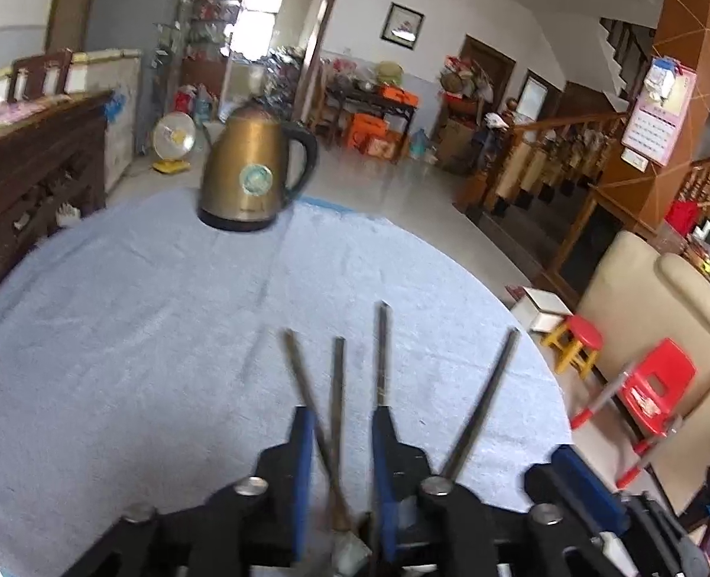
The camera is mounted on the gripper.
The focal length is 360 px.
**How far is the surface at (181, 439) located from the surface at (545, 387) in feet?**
It comes to 1.7 ft.

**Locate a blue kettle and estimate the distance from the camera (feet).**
There isn't a blue kettle in this view.

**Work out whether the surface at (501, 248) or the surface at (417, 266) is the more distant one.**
Looks like the surface at (501, 248).

